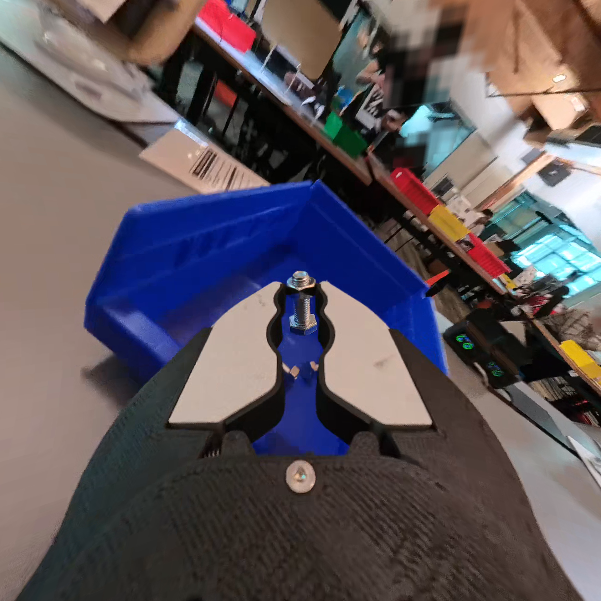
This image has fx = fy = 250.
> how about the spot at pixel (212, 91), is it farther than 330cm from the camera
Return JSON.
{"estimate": false}
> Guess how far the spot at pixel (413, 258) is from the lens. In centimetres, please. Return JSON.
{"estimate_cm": 433.4}
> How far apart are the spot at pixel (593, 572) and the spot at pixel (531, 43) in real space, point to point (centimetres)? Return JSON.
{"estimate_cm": 671.6}
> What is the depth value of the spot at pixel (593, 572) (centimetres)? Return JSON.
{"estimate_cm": 32.6}
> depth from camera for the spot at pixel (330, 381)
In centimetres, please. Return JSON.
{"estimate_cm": 7.5}
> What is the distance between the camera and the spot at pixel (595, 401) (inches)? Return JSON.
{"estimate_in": 90.4}
